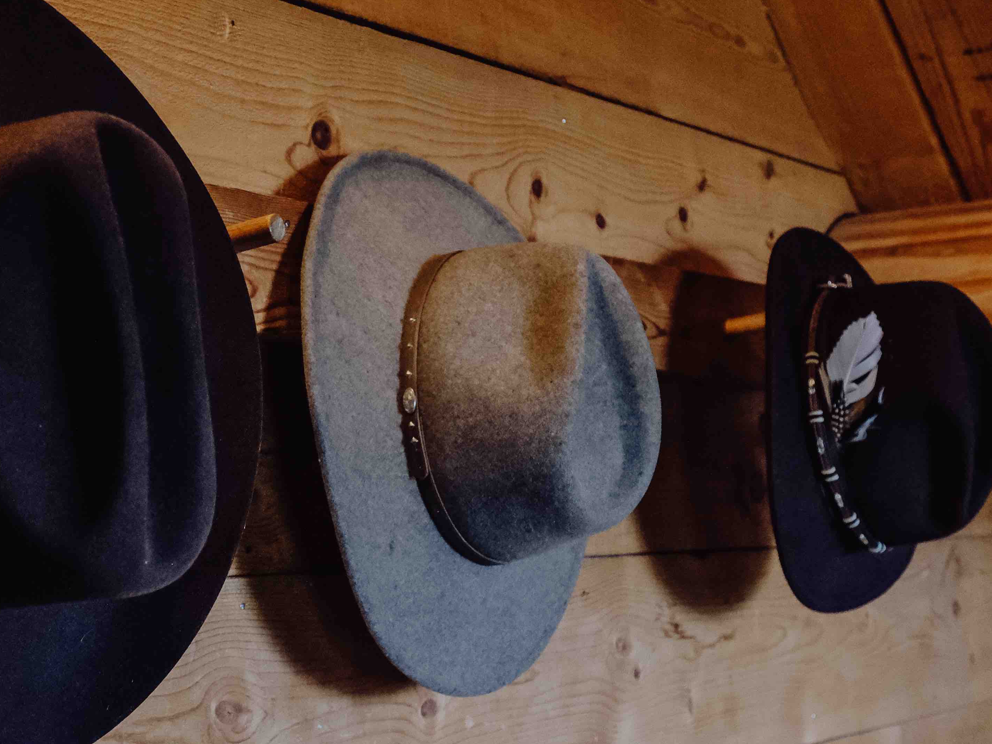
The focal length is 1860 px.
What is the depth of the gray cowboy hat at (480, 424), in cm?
119.2
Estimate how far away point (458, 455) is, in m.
1.127
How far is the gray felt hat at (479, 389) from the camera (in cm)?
119.2
